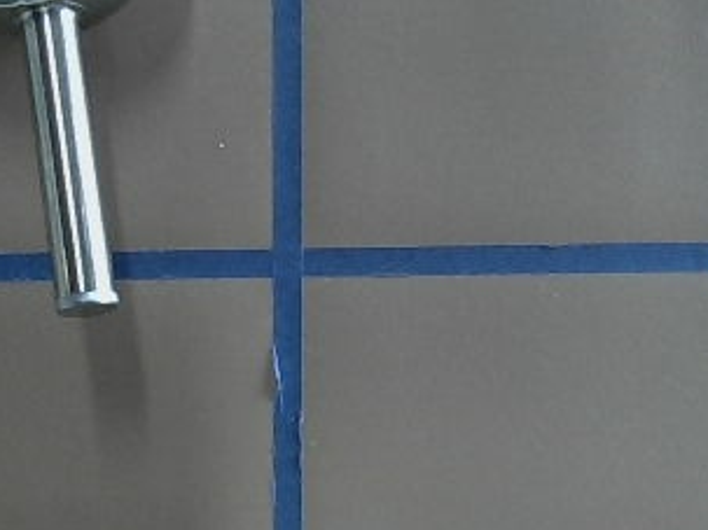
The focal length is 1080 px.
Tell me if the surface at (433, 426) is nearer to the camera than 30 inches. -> Yes
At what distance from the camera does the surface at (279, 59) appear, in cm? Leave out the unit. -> 37.8
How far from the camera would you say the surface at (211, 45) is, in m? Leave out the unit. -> 0.378
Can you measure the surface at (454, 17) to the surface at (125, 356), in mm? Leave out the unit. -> 162
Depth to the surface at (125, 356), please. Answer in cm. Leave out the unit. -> 36.8
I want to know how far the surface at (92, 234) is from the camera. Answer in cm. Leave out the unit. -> 31.7
